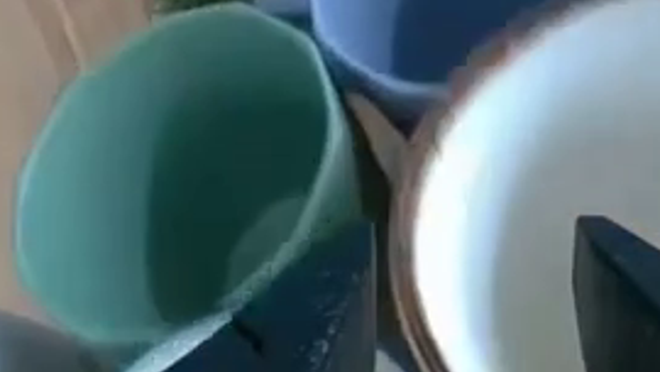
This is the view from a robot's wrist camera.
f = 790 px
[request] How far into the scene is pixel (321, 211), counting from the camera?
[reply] 17.5 centimeters
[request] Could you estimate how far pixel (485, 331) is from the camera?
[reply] 13.4 centimeters
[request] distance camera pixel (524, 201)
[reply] 14.5 centimeters
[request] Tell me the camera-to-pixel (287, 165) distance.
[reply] 26.3 centimeters
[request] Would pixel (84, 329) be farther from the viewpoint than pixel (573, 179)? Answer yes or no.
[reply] yes
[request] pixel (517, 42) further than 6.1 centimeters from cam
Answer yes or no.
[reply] yes
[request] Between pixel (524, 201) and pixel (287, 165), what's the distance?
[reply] 12.9 centimeters
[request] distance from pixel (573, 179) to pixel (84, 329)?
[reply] 11.0 centimeters
